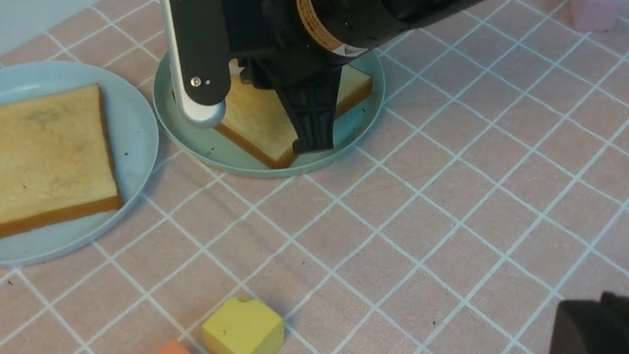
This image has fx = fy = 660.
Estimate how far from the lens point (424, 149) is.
57.6 cm
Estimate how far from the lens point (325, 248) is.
50.3 cm
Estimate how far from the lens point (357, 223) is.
52.0 cm
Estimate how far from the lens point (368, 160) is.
56.5 cm
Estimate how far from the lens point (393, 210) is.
53.1 cm
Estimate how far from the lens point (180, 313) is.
46.2 cm
